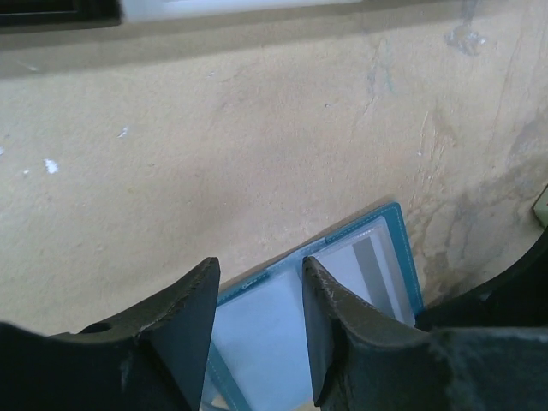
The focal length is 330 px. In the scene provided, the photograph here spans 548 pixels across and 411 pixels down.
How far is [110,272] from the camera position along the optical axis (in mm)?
177

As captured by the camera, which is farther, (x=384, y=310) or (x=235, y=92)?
(x=384, y=310)

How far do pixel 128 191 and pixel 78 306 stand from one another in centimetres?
6.6

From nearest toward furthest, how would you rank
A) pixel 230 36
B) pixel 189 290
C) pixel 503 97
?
pixel 189 290, pixel 230 36, pixel 503 97

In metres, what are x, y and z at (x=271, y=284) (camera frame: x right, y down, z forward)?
(-0.004, 0.046, 0.201)

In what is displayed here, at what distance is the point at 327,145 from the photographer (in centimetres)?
20.9

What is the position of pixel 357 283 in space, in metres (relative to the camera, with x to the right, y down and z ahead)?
(0.053, 0.051, 0.223)

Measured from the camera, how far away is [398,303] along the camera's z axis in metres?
0.244

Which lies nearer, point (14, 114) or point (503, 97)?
point (14, 114)

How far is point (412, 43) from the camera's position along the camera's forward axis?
21.8cm

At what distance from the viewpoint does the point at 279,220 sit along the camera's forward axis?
20.6 cm

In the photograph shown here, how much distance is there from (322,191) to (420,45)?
0.119 m

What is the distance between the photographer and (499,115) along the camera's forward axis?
0.837ft

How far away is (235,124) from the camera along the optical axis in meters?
0.187

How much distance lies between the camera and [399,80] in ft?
0.719

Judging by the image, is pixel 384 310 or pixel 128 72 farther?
pixel 384 310

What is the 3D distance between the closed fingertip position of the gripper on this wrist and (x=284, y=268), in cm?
5.9

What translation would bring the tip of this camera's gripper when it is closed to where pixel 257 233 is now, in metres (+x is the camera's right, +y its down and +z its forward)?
(-0.005, -0.010, 0.054)

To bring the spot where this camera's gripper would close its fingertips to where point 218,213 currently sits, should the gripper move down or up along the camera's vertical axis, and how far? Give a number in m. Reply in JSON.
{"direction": "up", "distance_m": 0.022}

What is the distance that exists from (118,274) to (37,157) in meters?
0.070

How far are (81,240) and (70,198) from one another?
0.022 metres

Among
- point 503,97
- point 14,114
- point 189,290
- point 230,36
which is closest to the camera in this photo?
point 189,290

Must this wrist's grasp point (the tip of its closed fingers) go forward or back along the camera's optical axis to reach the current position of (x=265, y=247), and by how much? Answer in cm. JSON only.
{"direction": "forward", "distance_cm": 5.8}

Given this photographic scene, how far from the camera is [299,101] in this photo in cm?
19.8

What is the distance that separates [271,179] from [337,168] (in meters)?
0.045

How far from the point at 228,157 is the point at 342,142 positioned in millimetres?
74

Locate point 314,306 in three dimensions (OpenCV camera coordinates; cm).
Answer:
(1.1, 3.0, 10.2)
